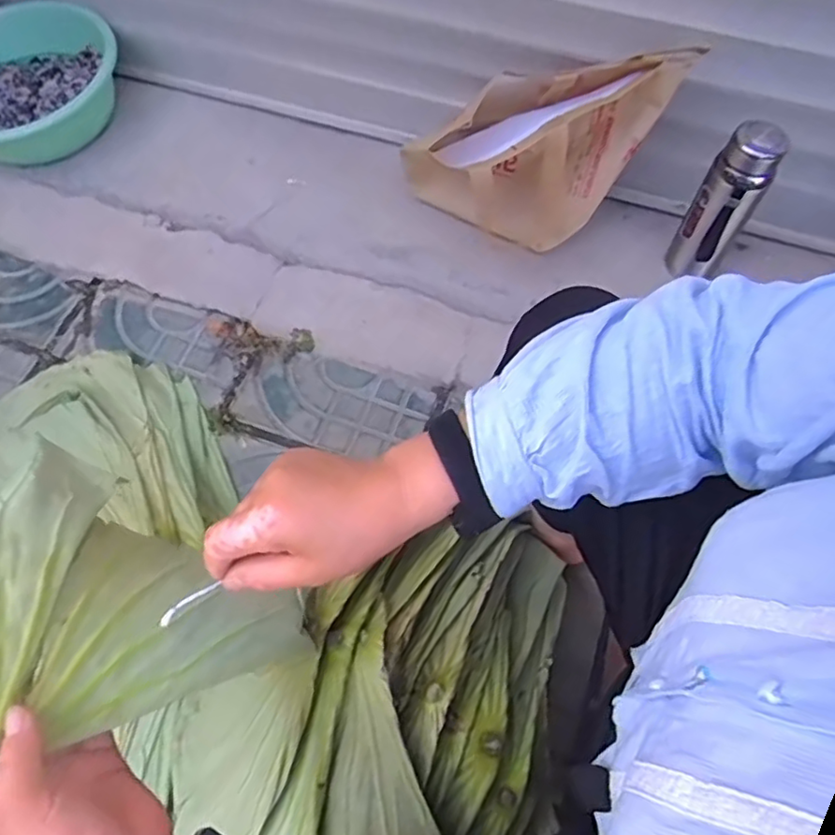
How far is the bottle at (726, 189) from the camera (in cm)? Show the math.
Opposite edges: (767, 122), (678, 277)
True size: about 23.0 cm
Size in pixels = sqrt((767 - 678)^2 + (277 - 122)^2) = 179 px
Focal length: about 630 px
Depth = focal length * true size / size in pixels = 630 * 23.0 / 179 = 80.9 cm
